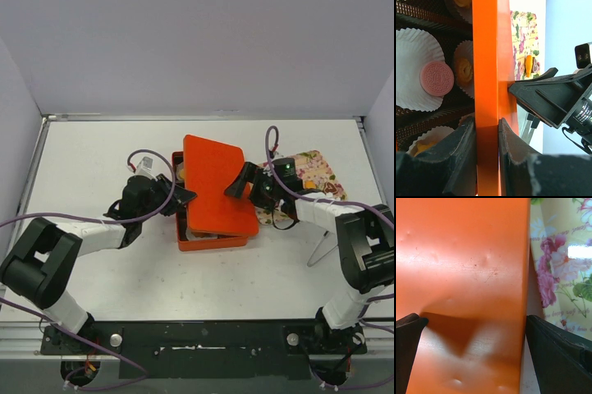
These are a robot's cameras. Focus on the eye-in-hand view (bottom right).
How far does the hand need to go straight ahead to be even with the lid @ x=427, y=259 in m? A rough figure will do.
Answer: 0.03
Is the lid @ x=427, y=259 on the left or right of the gripper as seen in the photo?
Answer: left
